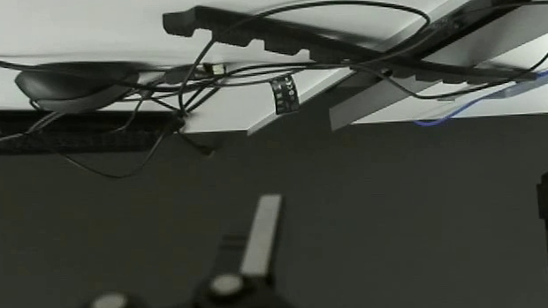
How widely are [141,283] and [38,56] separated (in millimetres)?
532

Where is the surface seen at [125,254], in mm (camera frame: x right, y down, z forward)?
(-228, 156, 1039)

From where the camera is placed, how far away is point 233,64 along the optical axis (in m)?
0.682

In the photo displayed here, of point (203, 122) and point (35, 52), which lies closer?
point (35, 52)

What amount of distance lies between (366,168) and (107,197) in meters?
0.455

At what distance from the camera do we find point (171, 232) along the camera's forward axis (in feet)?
3.504

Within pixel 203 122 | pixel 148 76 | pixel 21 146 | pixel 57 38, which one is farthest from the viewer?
pixel 203 122

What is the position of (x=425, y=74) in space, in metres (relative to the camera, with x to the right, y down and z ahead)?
(0.168, -0.088, 0.705)

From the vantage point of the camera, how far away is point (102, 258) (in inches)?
40.44

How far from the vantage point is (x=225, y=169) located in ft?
3.633

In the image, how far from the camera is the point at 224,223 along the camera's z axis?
1099 mm

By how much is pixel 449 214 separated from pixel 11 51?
888mm

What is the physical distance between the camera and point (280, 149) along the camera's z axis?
3.748ft

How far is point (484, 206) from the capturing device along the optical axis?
126.3cm

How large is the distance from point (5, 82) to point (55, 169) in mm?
359

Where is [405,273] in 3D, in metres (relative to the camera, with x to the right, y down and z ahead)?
(0.244, 0.222, 1.189)

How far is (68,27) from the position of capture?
0.536 m

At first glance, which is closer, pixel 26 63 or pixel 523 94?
pixel 26 63

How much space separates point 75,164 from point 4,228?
0.131 meters

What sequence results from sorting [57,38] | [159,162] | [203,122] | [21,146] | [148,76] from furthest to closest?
[159,162] > [203,122] > [21,146] > [148,76] > [57,38]

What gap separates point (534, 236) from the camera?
1.295 metres

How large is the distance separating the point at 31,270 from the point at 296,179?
0.438 m
